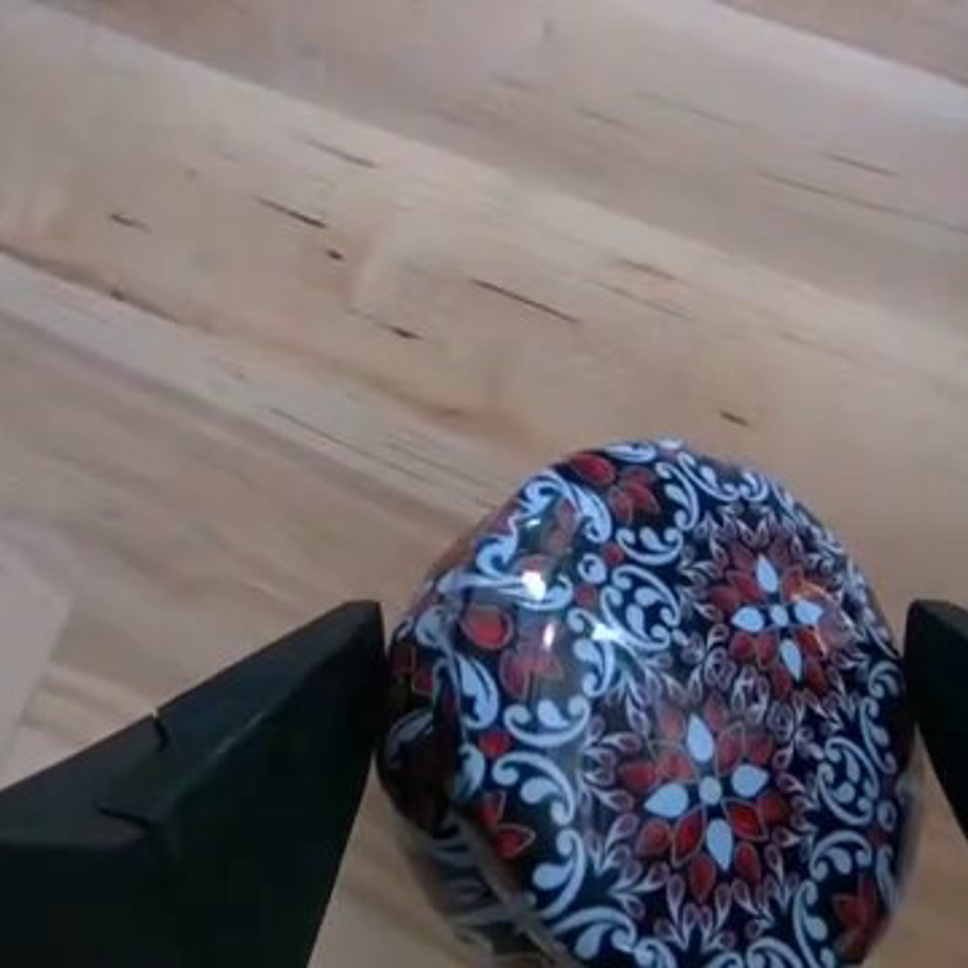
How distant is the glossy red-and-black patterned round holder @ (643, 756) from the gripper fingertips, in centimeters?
2.3
